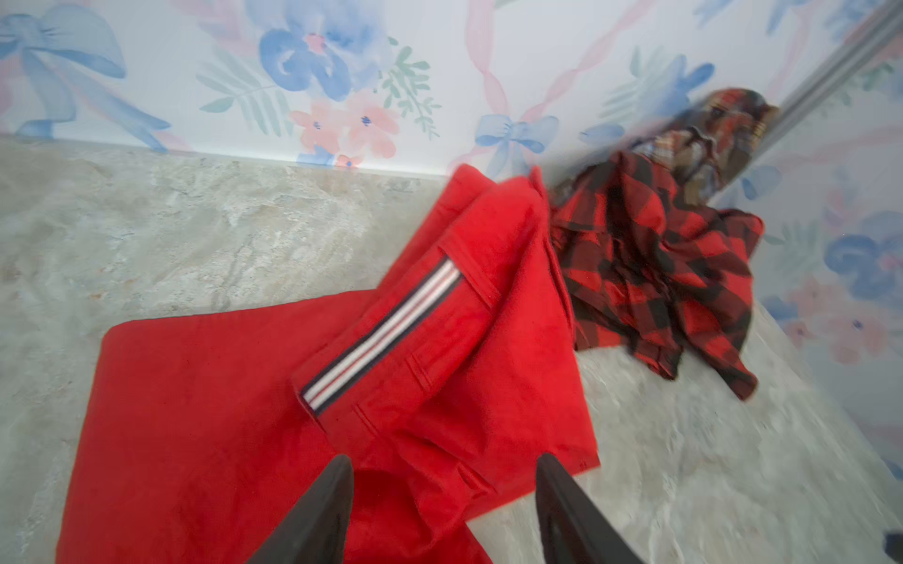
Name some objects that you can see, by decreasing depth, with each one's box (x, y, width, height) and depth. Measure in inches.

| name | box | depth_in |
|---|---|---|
| brown patterned cloth | [632, 88, 147, 116] | 19.1 |
| red black plaid cloth | [551, 152, 212, 248] | 16.9 |
| red cloth | [57, 167, 541, 397] | 8.5 |

